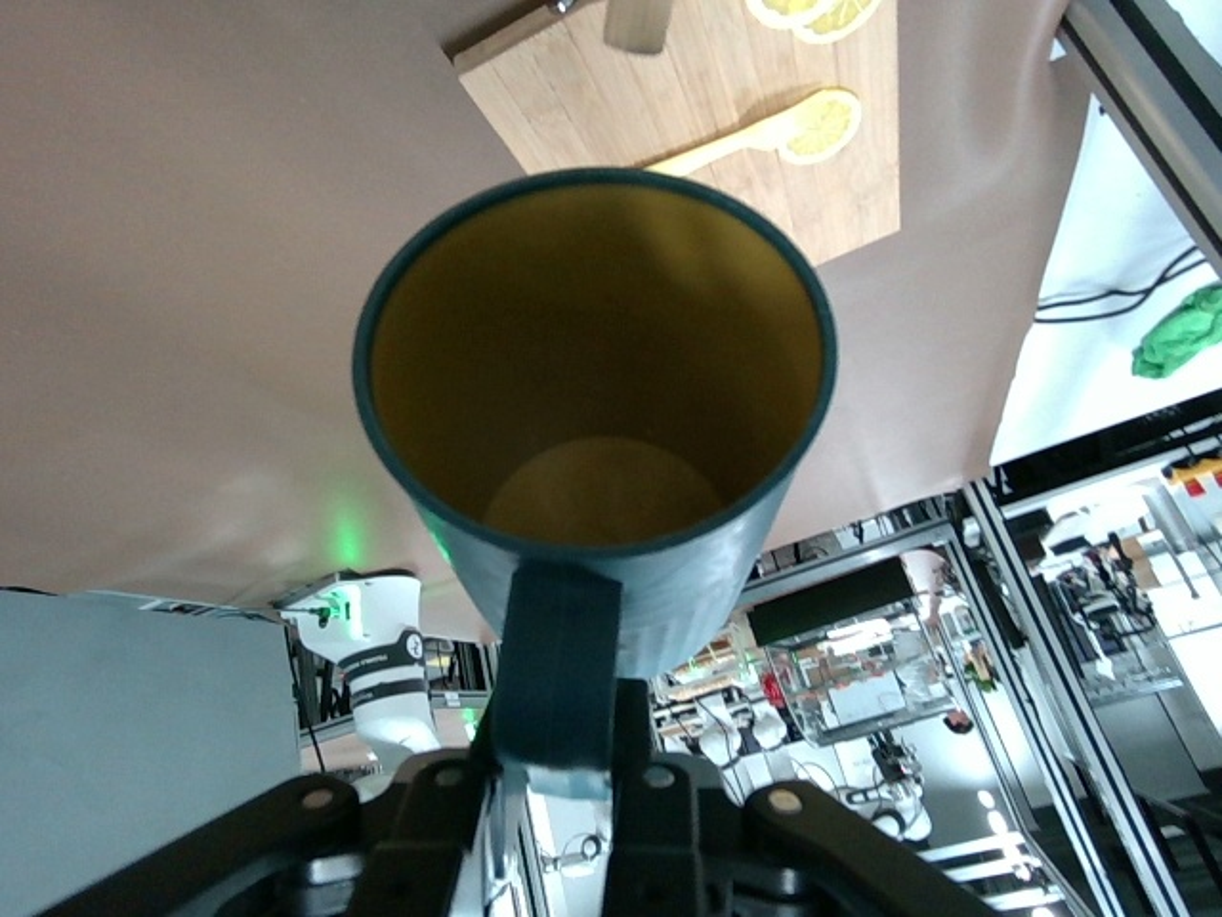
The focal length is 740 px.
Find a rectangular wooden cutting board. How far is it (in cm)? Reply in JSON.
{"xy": [566, 100], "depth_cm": 43.0}
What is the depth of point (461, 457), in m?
0.18
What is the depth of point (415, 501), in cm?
11.7
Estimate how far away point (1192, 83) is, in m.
0.41
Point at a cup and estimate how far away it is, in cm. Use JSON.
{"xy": [596, 362], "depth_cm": 18.8}
